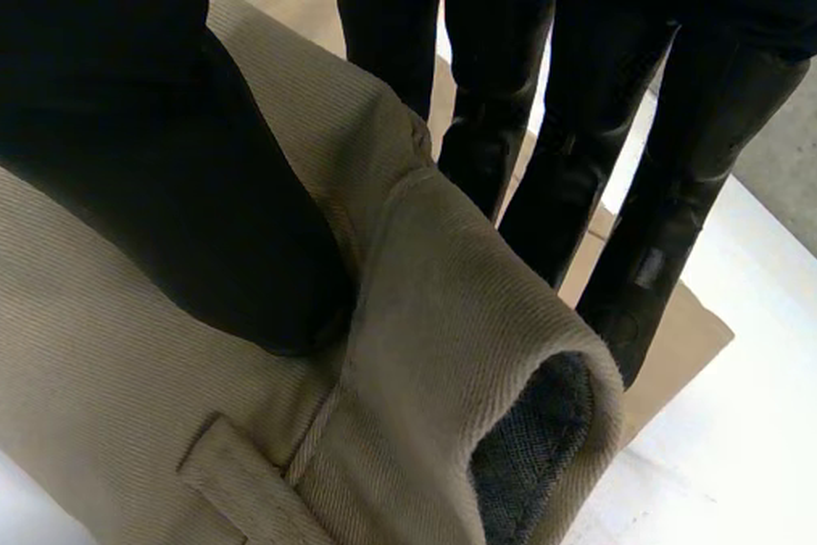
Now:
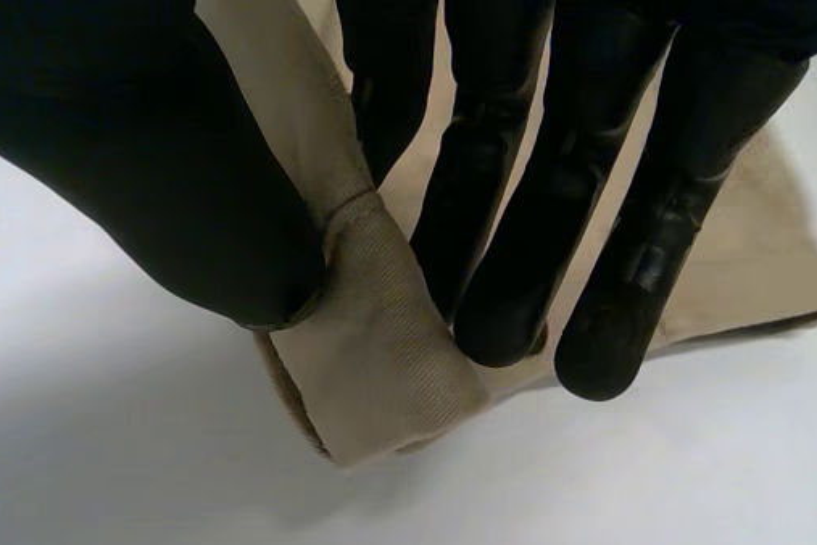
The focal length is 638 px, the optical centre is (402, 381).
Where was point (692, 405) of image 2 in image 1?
[700, 472]
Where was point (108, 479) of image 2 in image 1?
out of view
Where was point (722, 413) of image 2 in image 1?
[729, 474]
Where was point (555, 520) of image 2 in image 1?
out of view
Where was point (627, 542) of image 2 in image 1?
out of view
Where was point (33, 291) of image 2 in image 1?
out of view
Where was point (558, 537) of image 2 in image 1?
out of view
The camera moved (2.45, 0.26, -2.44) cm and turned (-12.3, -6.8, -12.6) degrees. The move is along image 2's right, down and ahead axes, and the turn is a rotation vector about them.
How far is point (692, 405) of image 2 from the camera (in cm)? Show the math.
Same point in image 1: (700, 472)
Lens distortion: small
Without the rotation = (700, 472) rotated by (12.3, 6.8, 12.6) degrees = (777, 411)
Disparity in x = 777 - 692 = 85 px
Pixels from centre = 777 - 402 = 375 px
Depth = (focal length * move right - pixels from centre * move ahead) / disparity = (638 * 2.45 - 375 * (-2.44)) / 85 = (1563.1 - (-915)) / 85 = 2478.1 / 85 = 29.2 cm
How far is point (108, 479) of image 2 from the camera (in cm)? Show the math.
Same point in image 1: out of view, so can't triangulate
Depth ≈ 16.4 cm
